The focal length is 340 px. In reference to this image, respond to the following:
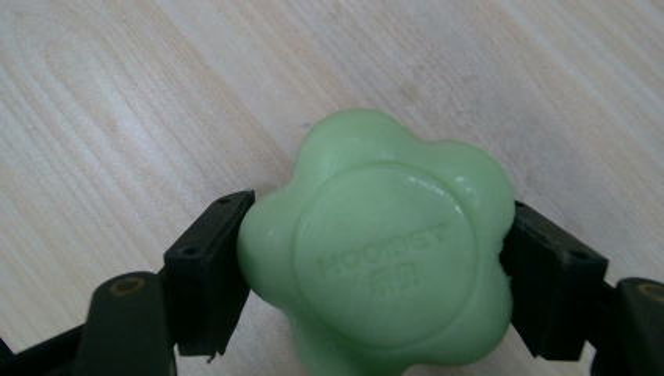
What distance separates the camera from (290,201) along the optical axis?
7.1 cm

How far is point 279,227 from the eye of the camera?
7.0cm

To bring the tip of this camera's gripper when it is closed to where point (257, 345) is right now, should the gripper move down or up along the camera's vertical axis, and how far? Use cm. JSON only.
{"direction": "down", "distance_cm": 4.3}

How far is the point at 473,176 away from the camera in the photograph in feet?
0.23

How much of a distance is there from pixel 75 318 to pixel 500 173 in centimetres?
13.1

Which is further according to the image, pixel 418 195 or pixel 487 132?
pixel 487 132

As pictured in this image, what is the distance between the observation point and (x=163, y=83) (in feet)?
0.35

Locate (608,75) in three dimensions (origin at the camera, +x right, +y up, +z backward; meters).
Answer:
(0.086, 0.034, -0.104)

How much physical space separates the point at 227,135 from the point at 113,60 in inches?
1.75

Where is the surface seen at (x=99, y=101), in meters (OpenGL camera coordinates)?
(-0.074, 0.028, -0.108)

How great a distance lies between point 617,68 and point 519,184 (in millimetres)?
47

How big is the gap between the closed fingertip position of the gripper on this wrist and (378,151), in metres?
0.05

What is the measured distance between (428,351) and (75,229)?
11.0 centimetres

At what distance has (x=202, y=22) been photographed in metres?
0.11

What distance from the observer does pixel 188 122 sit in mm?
107

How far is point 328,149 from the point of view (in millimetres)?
70

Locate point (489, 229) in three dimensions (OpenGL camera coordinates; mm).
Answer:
(33, -9, -71)

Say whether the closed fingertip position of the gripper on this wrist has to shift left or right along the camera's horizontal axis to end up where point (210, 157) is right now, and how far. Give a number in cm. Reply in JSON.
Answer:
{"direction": "left", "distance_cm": 4.7}

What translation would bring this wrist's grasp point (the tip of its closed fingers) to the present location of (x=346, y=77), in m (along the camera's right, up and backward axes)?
(-0.004, 0.041, 0.006)

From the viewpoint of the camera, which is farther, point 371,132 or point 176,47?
point 176,47

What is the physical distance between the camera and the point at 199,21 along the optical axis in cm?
10.8

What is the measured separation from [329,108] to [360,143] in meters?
0.04

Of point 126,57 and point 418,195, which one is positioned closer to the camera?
point 418,195

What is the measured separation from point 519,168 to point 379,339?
7.1 centimetres

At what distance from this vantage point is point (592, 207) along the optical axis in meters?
0.10
